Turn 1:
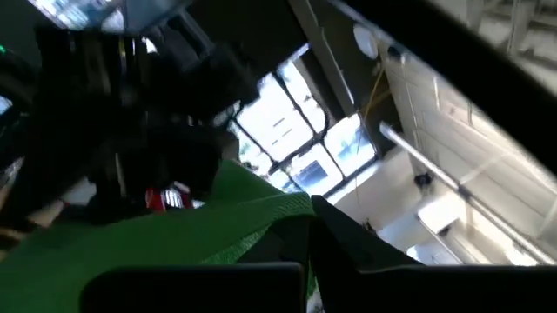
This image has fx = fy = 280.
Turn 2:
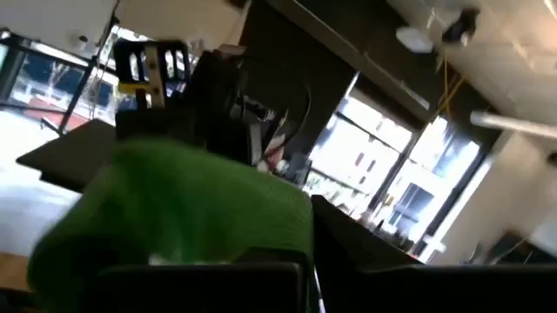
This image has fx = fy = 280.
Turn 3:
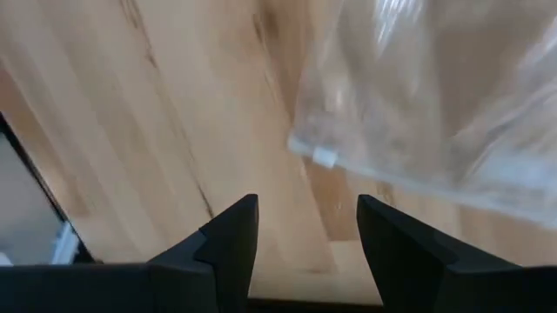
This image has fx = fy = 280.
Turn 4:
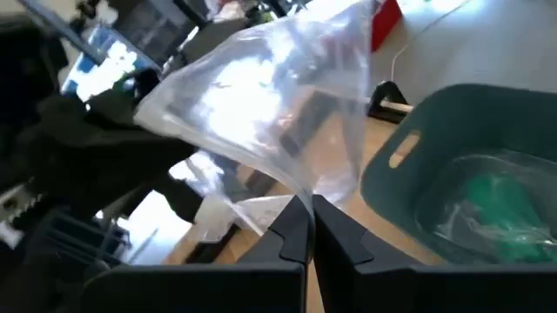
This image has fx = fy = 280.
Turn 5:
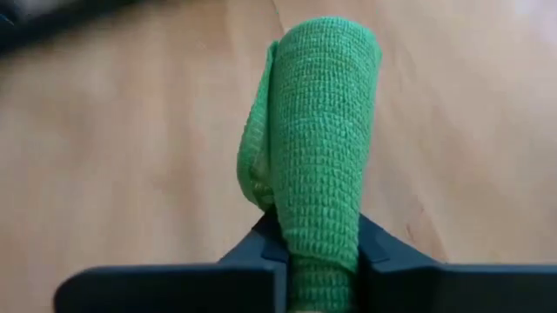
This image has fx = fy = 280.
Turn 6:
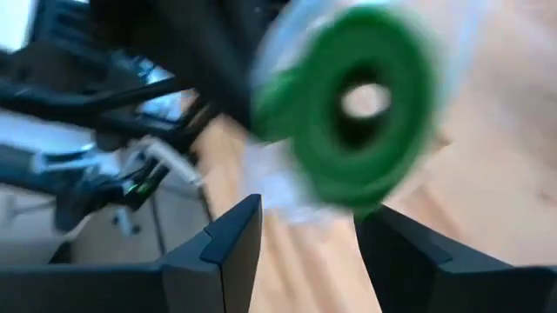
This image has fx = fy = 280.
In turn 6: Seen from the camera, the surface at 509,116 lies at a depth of 0.29 m.
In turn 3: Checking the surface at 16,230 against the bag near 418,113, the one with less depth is the bag near 418,113.
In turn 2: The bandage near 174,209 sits 0.10 m from the camera.
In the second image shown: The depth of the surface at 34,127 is 2.69 m.
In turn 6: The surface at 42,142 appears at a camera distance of 2.16 m.
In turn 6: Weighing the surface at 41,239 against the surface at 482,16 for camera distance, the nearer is the surface at 482,16.
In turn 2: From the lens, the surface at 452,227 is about 4.02 m away.
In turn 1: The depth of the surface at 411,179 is 4.30 m.
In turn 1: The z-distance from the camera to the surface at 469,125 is 3.00 m.
